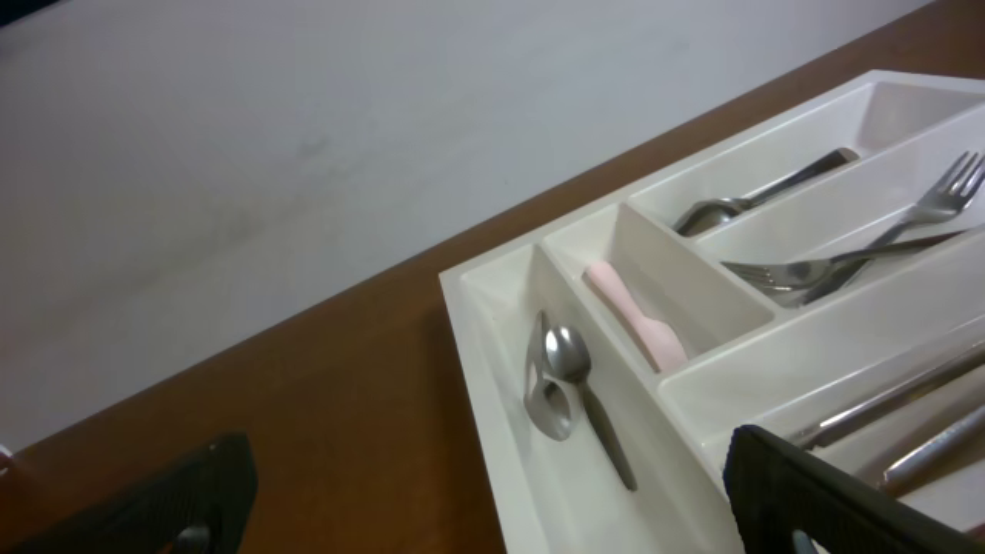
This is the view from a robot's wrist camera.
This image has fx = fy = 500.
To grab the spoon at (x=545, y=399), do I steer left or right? Looks like right.
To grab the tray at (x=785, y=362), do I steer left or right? Looks like right.
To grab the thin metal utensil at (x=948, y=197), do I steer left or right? Looks like right.
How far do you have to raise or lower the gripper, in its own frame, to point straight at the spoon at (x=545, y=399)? Go 147 millimeters down.
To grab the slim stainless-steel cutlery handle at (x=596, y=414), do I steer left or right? Looks like right.
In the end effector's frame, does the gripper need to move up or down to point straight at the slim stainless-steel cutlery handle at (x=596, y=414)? Go down.
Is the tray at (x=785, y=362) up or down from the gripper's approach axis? Go down.
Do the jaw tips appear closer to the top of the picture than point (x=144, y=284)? No.
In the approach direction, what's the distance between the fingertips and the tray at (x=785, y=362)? Something like 144 millimeters.
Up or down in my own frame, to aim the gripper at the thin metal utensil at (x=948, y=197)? Move the gripper down.
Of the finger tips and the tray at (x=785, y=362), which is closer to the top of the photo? The tray at (x=785, y=362) is closer to the top edge than the finger tips.
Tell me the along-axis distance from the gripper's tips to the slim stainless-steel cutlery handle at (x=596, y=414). Something like 172 millimeters.
